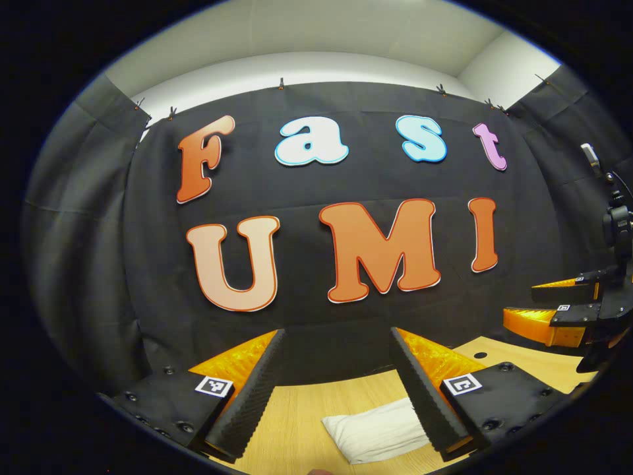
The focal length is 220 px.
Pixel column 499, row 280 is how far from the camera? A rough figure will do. 58 centimeters.
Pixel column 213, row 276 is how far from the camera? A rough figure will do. 58 centimeters.
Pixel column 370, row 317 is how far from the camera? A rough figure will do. 57 centimeters.
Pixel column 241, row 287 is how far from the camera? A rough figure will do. 58 centimeters.
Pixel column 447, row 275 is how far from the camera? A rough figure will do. 57 centimeters.
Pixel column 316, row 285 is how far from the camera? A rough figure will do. 57 centimeters.
